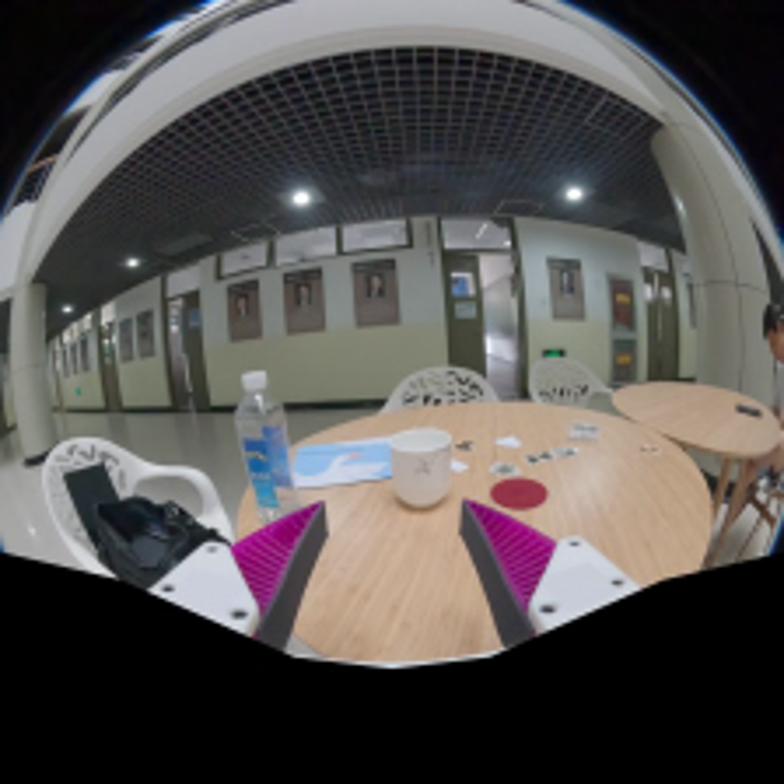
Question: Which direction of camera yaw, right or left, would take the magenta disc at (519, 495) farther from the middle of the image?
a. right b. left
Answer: b. left

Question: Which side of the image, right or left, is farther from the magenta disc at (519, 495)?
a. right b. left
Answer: b. left

